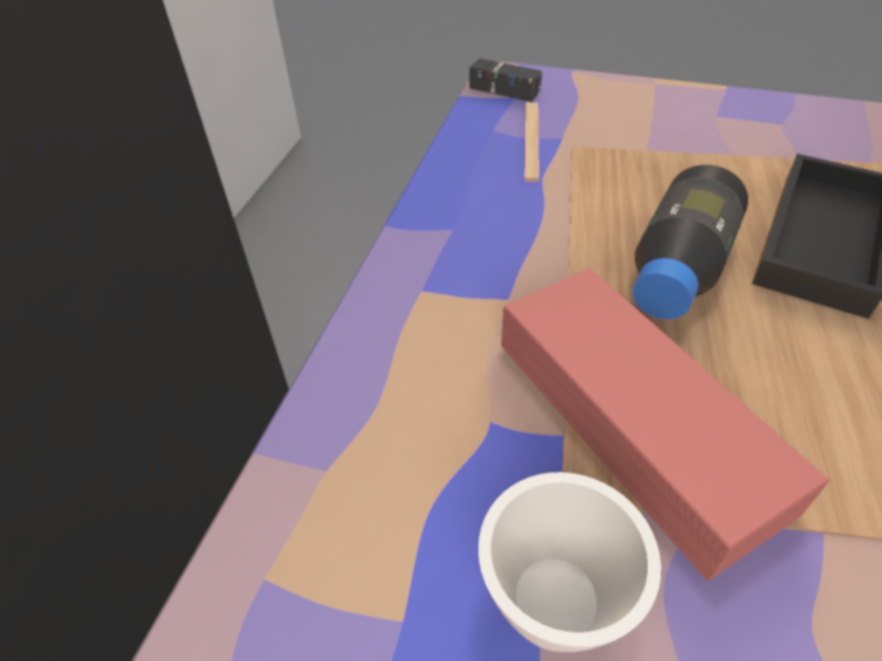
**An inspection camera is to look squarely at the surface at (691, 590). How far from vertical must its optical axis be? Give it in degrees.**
0

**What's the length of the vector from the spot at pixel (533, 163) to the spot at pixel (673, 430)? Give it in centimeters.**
25.0

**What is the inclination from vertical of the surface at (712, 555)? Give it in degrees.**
0

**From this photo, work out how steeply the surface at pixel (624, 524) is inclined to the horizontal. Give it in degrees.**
79

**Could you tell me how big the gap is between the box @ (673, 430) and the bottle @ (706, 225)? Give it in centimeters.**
1.5

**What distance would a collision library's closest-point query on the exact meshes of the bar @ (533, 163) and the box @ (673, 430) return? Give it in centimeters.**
12.6

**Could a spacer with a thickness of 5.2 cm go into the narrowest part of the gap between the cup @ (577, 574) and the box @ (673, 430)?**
no

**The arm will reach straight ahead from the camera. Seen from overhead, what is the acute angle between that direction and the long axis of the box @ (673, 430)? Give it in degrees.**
28

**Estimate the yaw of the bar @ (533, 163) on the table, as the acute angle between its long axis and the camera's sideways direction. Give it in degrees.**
85

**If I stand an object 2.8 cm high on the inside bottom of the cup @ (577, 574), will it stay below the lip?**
yes

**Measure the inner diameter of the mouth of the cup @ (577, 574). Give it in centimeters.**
5.4

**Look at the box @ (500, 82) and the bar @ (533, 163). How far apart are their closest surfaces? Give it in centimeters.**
0.6

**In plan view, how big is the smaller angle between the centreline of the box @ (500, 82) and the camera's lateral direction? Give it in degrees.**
28

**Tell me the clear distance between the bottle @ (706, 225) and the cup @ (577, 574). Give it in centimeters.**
12.9

